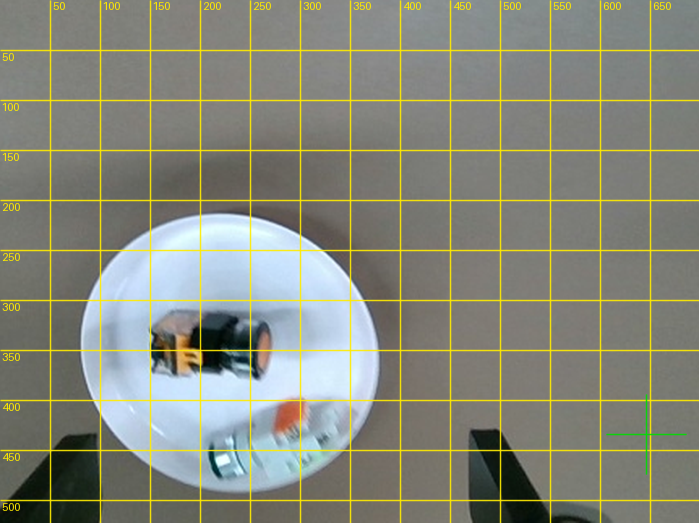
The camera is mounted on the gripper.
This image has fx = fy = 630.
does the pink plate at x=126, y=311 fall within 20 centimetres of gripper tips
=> No
